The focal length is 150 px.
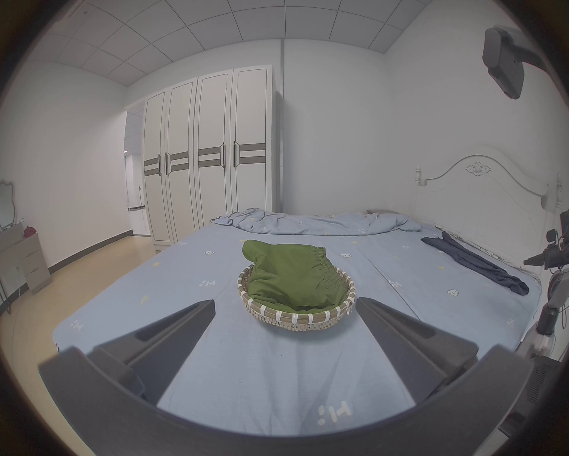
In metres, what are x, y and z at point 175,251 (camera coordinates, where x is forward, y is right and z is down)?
(0.657, -0.542, 0.112)

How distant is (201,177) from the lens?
136.6 cm

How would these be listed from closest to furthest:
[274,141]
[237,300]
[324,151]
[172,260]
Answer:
1. [237,300]
2. [172,260]
3. [274,141]
4. [324,151]

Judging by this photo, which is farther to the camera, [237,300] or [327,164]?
[327,164]

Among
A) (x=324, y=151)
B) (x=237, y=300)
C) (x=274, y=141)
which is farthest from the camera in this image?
(x=324, y=151)

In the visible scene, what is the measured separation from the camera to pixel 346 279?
1.207 feet

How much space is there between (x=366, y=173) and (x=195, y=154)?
2.002 m

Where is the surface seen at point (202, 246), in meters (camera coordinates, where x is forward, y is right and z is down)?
(0.725, -0.424, 0.094)

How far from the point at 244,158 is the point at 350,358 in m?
1.490

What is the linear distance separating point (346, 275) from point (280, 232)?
58.0cm

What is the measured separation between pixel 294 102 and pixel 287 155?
701mm

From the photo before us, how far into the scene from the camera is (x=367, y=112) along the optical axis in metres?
1.534

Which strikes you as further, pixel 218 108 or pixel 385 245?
pixel 218 108

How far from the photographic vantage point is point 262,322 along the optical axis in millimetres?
306

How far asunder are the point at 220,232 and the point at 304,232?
0.539 meters

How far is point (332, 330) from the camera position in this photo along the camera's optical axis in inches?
11.24

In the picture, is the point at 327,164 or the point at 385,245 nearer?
the point at 385,245

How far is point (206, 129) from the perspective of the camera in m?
1.223

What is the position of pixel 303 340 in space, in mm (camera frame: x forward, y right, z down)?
(267, 38, 226)

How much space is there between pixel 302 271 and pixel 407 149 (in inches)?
82.78

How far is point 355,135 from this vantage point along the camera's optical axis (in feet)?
5.399

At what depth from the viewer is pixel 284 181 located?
185.0cm

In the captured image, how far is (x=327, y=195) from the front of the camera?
6.173 feet
